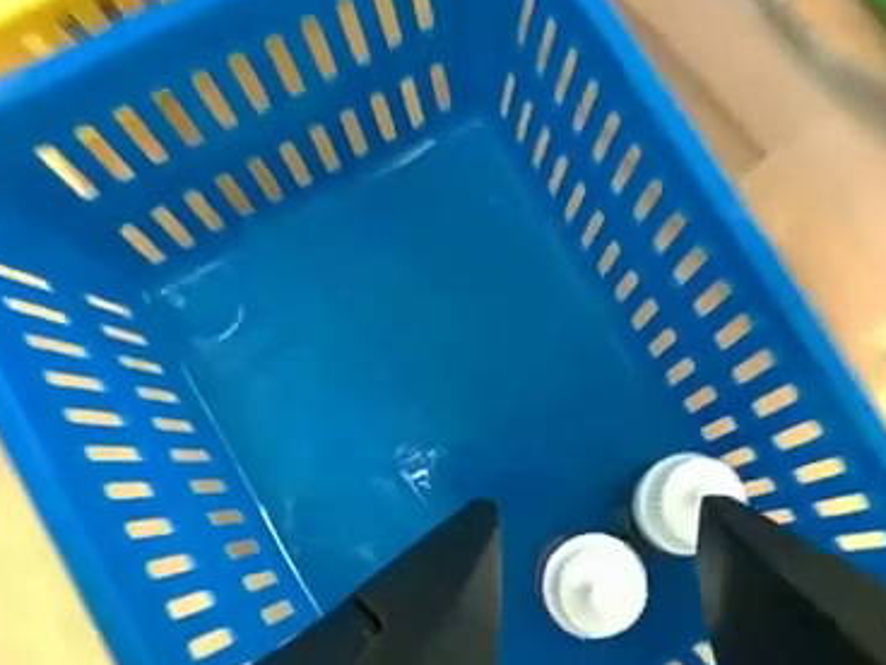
(1) Sliding the white cap at pixel column 591, row 574 straight sideways out of the frame, which way is the longer trip, left or right?
Solution: left
(2) Would the test x > width / 2 evaluate to true for the white cap at pixel column 591, row 574?
Solution: yes
